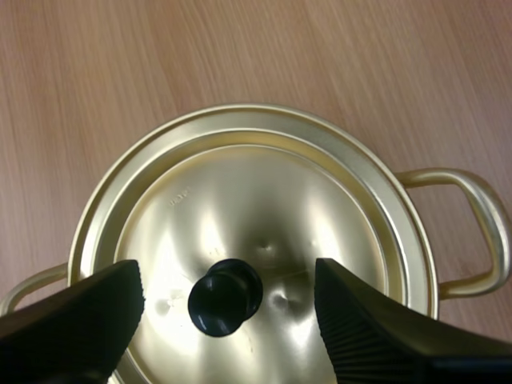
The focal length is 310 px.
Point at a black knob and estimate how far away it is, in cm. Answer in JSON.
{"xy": [226, 296], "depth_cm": 11.4}
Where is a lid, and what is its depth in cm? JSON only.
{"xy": [264, 186], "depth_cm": 15.2}
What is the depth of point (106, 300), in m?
0.093
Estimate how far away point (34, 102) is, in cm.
25.2
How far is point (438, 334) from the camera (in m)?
0.060
